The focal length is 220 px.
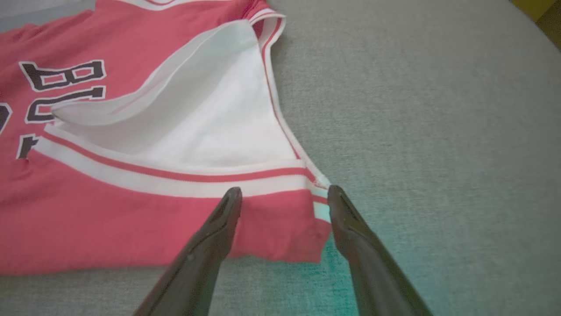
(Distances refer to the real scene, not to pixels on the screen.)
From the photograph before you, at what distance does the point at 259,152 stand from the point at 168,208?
0.193 feet

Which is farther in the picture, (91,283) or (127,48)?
(127,48)

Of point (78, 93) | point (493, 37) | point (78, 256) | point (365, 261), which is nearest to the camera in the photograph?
point (365, 261)

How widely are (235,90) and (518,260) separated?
0.194 meters

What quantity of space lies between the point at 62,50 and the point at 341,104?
227 mm

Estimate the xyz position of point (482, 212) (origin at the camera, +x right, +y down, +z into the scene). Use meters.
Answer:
(0.118, 0.021, 0.123)

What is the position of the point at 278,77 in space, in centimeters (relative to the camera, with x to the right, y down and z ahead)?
(-0.2, -7.2, 15.8)

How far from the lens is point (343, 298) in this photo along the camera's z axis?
0.358 ft

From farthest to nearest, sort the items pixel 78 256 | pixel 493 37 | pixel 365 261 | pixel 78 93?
1. pixel 493 37
2. pixel 78 93
3. pixel 78 256
4. pixel 365 261

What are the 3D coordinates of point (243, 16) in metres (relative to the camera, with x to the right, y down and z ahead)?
(-0.031, -0.131, 0.175)

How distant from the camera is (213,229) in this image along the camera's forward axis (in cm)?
7.8

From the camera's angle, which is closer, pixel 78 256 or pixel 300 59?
pixel 78 256

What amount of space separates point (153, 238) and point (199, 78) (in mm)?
101

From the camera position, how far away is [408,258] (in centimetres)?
11.5

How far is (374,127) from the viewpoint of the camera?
0.142 m

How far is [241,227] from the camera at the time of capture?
0.370 ft

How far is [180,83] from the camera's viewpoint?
135 mm

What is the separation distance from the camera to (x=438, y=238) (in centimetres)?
11.8

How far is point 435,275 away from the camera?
0.367 feet

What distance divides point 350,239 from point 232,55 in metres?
0.141

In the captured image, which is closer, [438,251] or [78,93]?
[438,251]

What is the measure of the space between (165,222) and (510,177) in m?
0.209

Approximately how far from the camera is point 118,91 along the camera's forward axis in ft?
0.493
